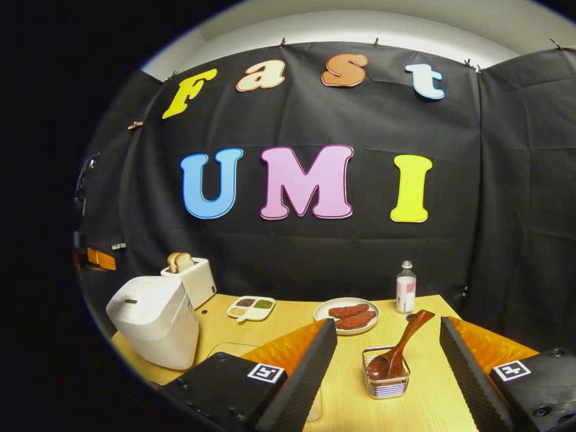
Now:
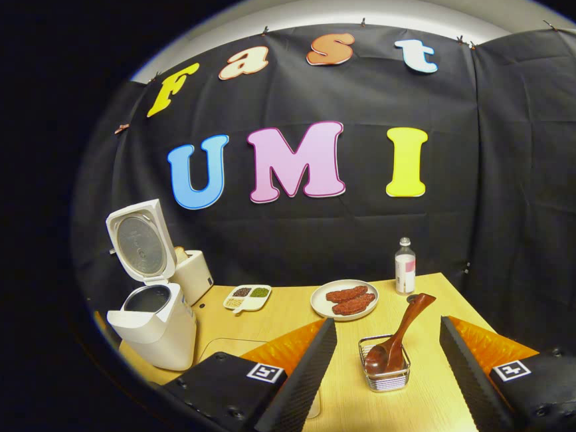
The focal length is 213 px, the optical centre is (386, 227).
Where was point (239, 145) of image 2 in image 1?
[253, 160]
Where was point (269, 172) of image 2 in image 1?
[280, 190]
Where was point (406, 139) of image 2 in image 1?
[411, 167]
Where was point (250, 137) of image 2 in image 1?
[263, 154]
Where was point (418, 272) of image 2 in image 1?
[418, 293]
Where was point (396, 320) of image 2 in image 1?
[397, 335]
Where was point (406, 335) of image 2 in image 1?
[406, 348]
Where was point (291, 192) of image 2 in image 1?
[300, 211]
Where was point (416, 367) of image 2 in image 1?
[414, 377]
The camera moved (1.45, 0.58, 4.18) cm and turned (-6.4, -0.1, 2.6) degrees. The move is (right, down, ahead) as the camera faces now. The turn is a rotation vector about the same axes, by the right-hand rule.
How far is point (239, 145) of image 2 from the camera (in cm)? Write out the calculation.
Match in image 1: (253, 160)
Lens distortion: too large to triangulate
Estimated depth ≈ 57.8 cm
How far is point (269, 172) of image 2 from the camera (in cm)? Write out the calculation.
Match in image 1: (280, 190)
Lens distortion: too large to triangulate
Estimated depth ≈ 64.3 cm
